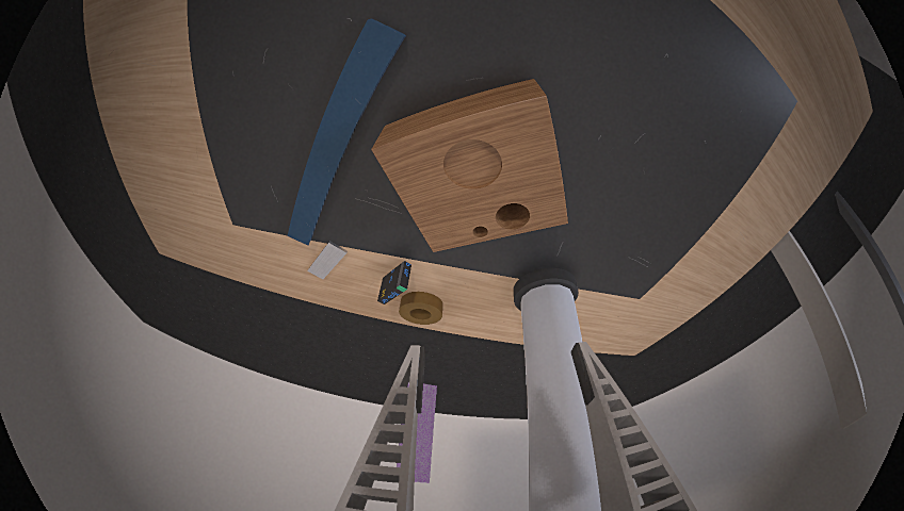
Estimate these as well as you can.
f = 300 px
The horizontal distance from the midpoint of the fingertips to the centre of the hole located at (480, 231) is 7 centimetres.
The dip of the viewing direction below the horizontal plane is 41 degrees.
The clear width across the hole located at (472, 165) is 4 centimetres.
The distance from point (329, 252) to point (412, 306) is 14 centimetres.
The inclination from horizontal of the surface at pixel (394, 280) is 89 degrees.
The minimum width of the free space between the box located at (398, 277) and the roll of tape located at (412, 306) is 4 centimetres.
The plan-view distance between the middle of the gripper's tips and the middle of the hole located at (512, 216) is 6 centimetres.
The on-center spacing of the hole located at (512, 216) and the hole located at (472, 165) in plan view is 6 centimetres.
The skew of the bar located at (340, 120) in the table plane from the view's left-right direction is 57 degrees.
